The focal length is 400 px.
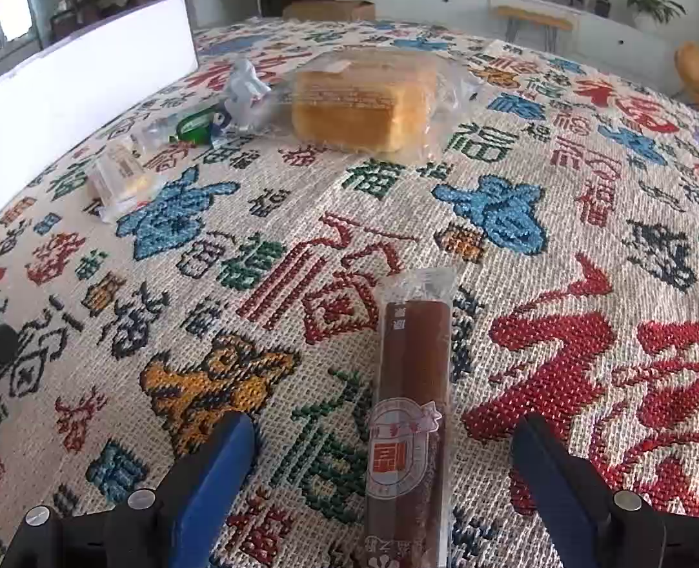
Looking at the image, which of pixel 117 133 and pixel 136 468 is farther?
pixel 117 133

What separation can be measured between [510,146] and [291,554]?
0.802ft

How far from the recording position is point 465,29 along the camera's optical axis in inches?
87.35

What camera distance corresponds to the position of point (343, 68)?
0.210m

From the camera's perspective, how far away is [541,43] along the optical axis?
6.604ft

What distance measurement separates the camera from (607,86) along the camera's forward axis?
0.335 m

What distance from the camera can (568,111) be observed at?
26.9 cm

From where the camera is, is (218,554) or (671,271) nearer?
(218,554)

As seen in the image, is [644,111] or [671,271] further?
[644,111]

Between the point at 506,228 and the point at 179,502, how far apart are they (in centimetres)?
16.9

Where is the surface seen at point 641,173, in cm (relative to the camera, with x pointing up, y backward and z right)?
(7.9, -20.8, 19.4)

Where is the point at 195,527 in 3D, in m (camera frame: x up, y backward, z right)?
(-0.049, -0.066, -0.033)

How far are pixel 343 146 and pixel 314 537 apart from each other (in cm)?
19.3

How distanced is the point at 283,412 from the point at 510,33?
2.794 m

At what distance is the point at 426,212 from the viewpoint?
0.597 ft

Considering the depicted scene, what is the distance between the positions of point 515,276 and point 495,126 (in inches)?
5.71

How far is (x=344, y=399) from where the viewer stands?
0.123 metres

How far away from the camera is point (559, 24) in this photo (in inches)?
70.17

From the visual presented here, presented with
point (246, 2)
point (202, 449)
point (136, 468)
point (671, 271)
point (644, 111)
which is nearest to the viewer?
point (202, 449)

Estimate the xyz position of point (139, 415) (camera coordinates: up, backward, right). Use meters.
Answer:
(-0.045, -0.121, -0.075)

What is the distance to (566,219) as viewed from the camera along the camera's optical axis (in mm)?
179

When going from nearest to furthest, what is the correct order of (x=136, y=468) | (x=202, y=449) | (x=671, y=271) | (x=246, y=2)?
(x=202, y=449)
(x=136, y=468)
(x=671, y=271)
(x=246, y=2)

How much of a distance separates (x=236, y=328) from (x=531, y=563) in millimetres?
128
